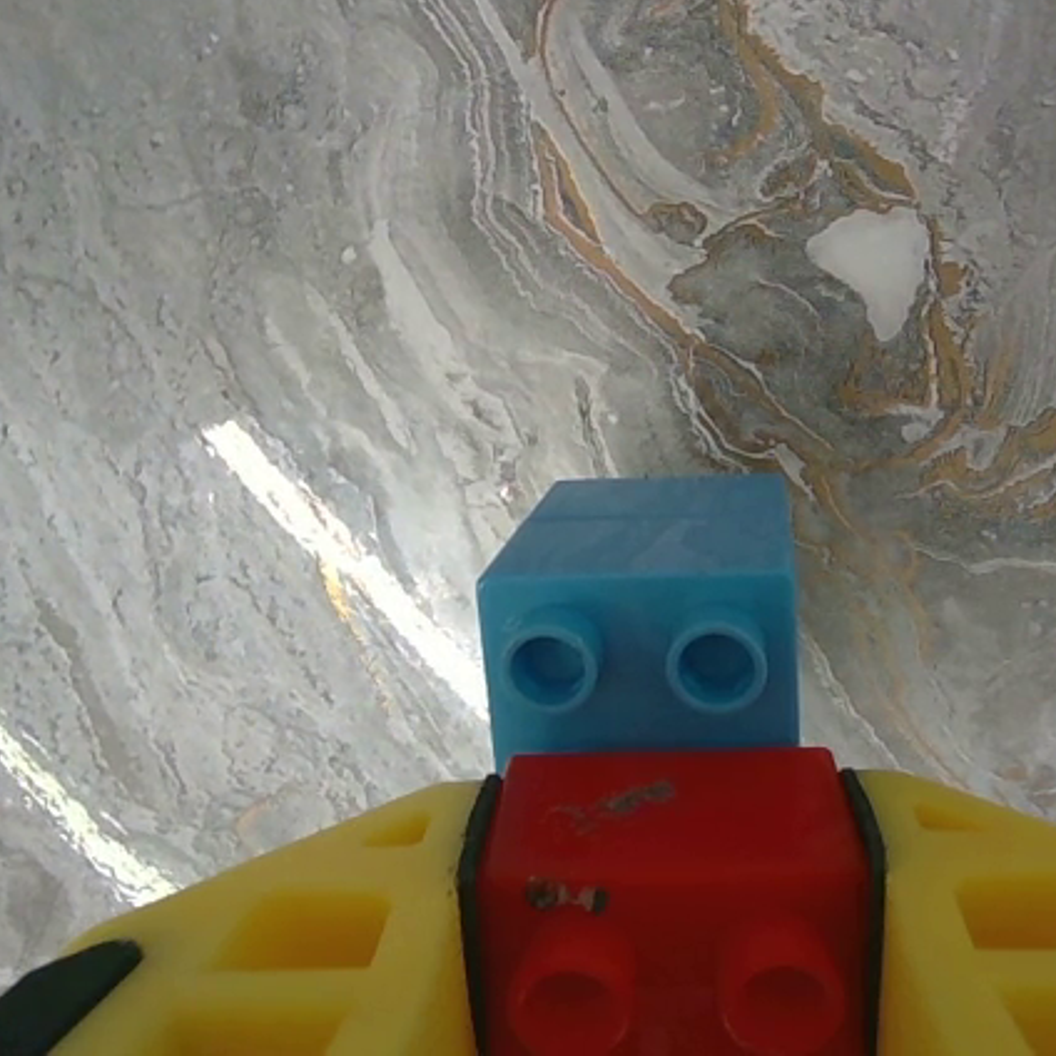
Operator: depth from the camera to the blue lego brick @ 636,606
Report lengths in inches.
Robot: 3.7 in
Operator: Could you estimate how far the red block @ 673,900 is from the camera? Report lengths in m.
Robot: 0.075 m
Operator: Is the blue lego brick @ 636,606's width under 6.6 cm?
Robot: yes
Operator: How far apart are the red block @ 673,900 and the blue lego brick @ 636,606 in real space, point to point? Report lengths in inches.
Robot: 1.1 in
